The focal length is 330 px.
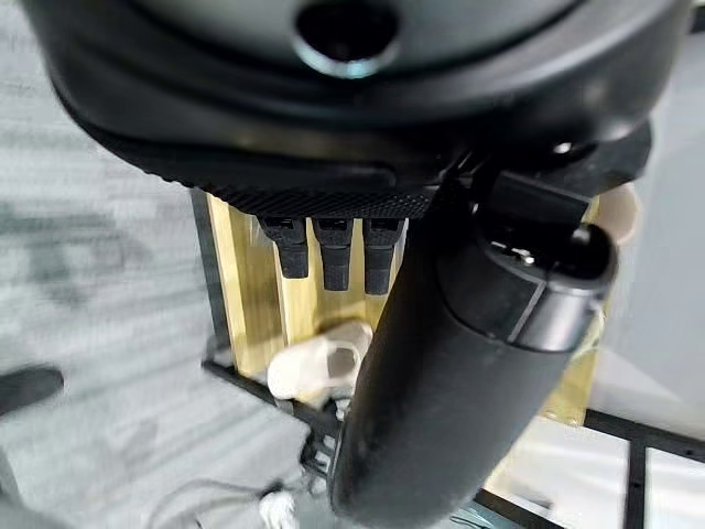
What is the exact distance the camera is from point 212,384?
0.825 m

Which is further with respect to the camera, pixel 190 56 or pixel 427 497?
pixel 427 497

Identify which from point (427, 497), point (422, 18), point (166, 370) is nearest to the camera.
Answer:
point (422, 18)

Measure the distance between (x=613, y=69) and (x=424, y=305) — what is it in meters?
0.045

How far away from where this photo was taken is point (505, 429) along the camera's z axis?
0.071 m

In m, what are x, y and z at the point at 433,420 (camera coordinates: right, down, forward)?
(0.014, 0.031, 0.073)

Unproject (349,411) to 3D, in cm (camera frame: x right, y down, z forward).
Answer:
(-0.5, 3.8, 9.4)

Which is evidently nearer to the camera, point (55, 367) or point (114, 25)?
point (114, 25)

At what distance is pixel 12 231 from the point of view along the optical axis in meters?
0.506

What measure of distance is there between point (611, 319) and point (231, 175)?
686mm

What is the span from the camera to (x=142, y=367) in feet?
2.272

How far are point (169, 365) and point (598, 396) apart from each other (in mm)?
874

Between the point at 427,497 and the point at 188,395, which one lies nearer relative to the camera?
the point at 427,497

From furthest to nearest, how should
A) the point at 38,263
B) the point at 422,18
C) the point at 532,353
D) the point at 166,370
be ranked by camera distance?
1. the point at 166,370
2. the point at 38,263
3. the point at 532,353
4. the point at 422,18

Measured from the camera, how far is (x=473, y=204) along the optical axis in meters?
0.060

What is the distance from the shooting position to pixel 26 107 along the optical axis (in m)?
0.489

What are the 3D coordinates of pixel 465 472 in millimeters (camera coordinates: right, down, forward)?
(22, 45, 78)

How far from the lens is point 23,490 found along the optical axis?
573mm

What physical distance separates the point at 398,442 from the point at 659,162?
60.8 centimetres

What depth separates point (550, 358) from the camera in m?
0.061

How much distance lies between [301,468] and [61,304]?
0.943 metres

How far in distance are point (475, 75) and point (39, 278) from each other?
744mm

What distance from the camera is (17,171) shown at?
0.496m
